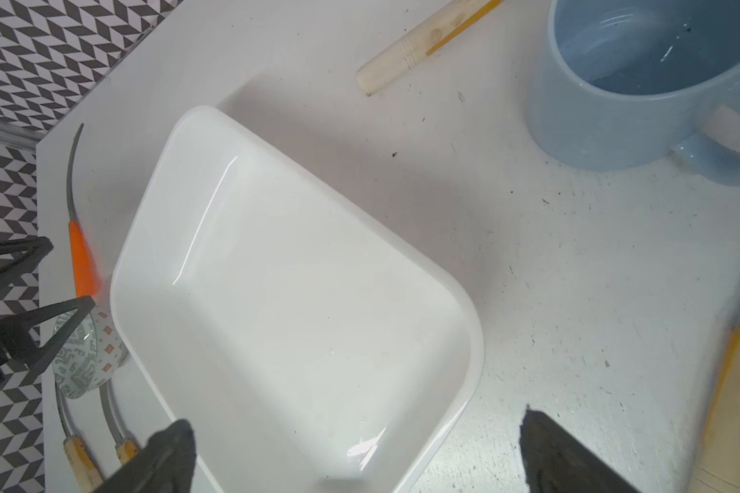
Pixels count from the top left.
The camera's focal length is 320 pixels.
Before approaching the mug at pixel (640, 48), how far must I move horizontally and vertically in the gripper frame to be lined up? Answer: right 18.9 cm and up 10.2 cm
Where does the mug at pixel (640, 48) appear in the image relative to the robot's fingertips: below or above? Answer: above
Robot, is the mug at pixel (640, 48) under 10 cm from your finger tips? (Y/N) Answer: N
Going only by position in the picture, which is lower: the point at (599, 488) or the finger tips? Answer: the point at (599, 488)
